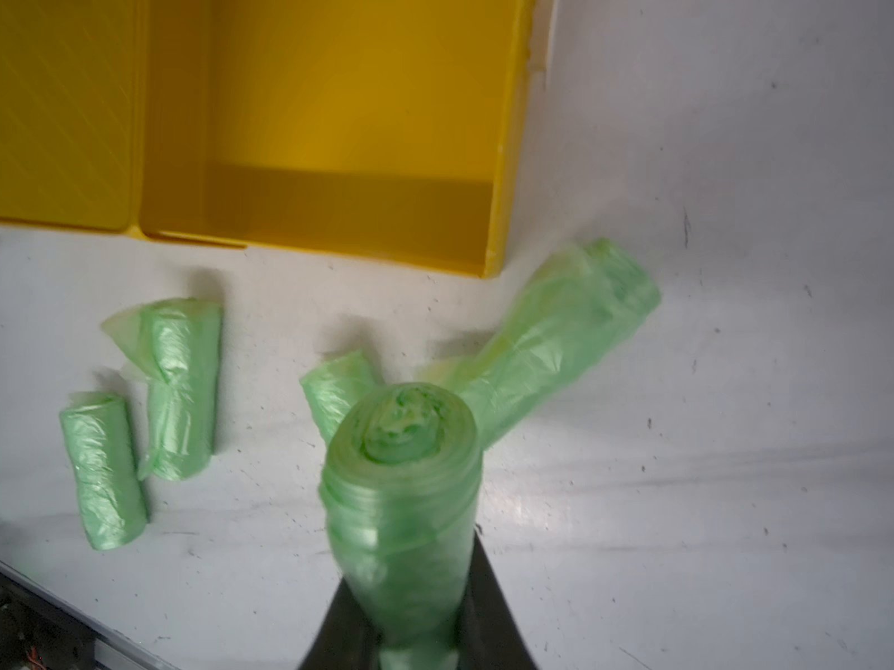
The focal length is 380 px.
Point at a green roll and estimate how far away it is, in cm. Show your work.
Position in the image: (165, 333)
Endpoints: (157, 302), (199, 471)
Span in the image = sqrt((199 - 157)**2 + (471 - 302)**2) = 174 px
Physical span ~ 10.6 cm
Depth = focal length * physical span / span in the image = 380 * 10.6 / 174 = 23.1 cm
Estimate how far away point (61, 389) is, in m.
0.314
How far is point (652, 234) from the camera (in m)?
0.174
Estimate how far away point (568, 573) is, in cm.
20.2
